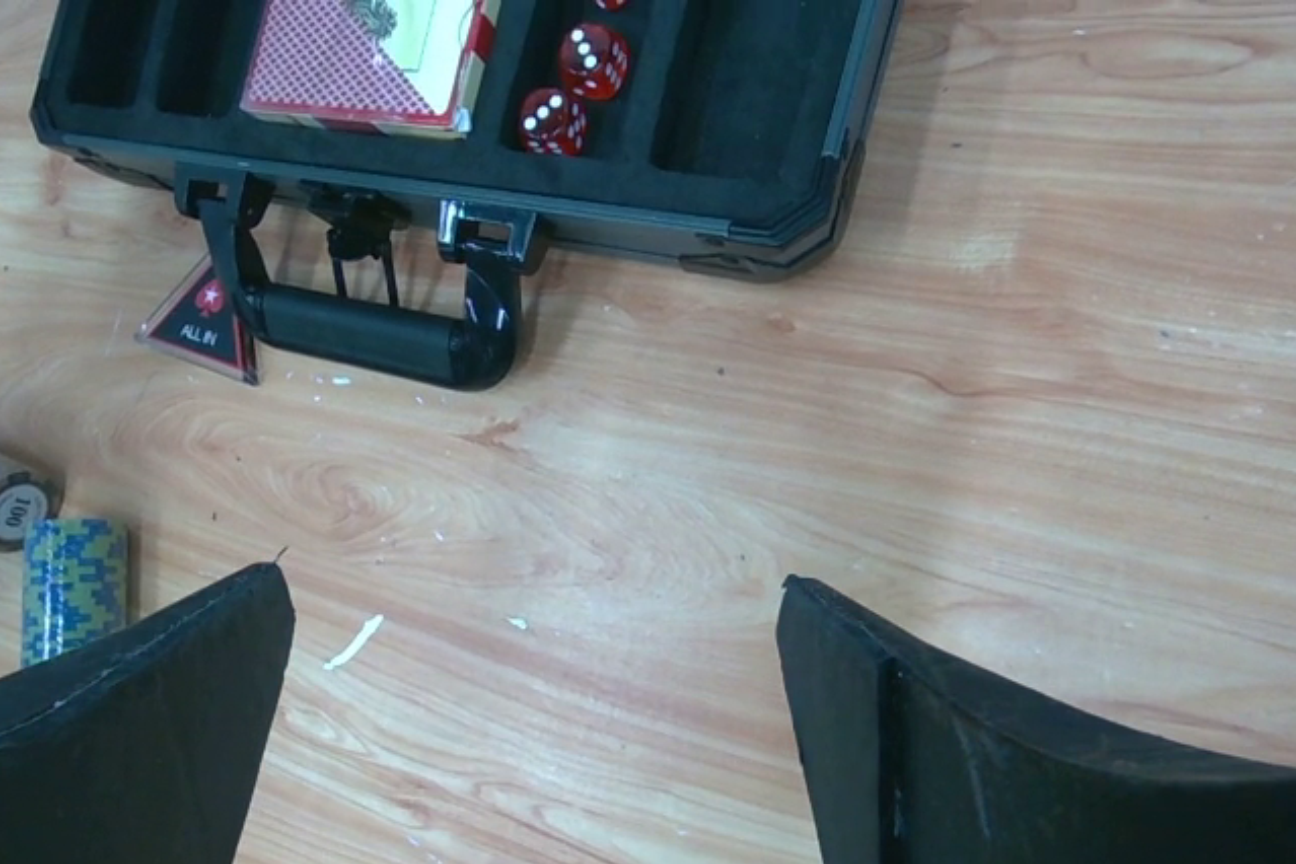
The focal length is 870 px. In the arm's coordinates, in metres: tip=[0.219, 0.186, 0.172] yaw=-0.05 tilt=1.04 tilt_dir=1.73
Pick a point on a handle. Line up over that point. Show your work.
Handle: at (451, 353)
Spot straight below the gripper: (713, 589)
Gap right in the picture ~ -0.087 m
Gap up in the picture ~ 0.085 m
Picture right, in the arm's axes = (cos(yaw), sin(yaw)) = (cos(-0.05), sin(-0.05)) = (0.999, -0.050)
Picture up, in the arm's axes = (-sin(yaw), cos(yaw)) = (0.050, 0.999)
Move = gap right * picture right + gap up * picture up = -0.087 * (0.999, -0.050) + 0.085 * (0.050, 0.999) = (-0.083, 0.089) m
Goal = tip + move = (0.219, 0.186) + (-0.083, 0.089) = (0.136, 0.275) m
Distance to move = sqrt((-0.083)**2 + 0.089**2) = 0.122 m
Lined up to begin with (within 0.02 m)? 0.122 >= 0.02, so no
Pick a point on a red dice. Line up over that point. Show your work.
Red dice: at (552, 112)
Spot straight below the gripper: (713, 589)
Gap right in the picture ~ -0.037 m
Gap up in the picture ~ 0.152 m
Picture right, in the arm's axes = (cos(yaw), sin(yaw)) = (cos(-0.05), sin(-0.05)) = (0.999, -0.050)
Picture up, in the arm's axes = (-sin(yaw), cos(yaw)) = (0.050, 0.999)
Move = gap right * picture right + gap up * picture up = -0.037 * (0.999, -0.050) + 0.152 * (0.050, 0.999) = (-0.029, 0.154) m
Goal = tip + move = (0.219, 0.186) + (-0.029, 0.154) = (0.190, 0.340) m
Distance to move = sqrt((-0.029)**2 + 0.154**2) = 0.157 m
Lined up to begin with (within 0.02 m)? 0.157 >= 0.02, so no
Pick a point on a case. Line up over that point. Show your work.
Case: at (708, 187)
Spot straight below the gripper: (713, 589)
Gap right in the picture ~ 0.013 m
Gap up in the picture ~ 0.117 m
Picture right, in the arm's axes = (cos(yaw), sin(yaw)) = (cos(-0.05), sin(-0.05)) = (0.999, -0.050)
Picture up, in the arm's axes = (-sin(yaw), cos(yaw)) = (0.050, 0.999)
Move = gap right * picture right + gap up * picture up = 0.013 * (0.999, -0.050) + 0.117 * (0.050, 0.999) = (0.019, 0.116) m
Goal = tip + move = (0.219, 0.186) + (0.019, 0.116) = (0.238, 0.302) m
Distance to move = sqrt(0.019**2 + 0.116**2) = 0.118 m
Lined up to begin with (within 0.02 m)? 0.118 >= 0.02, so no
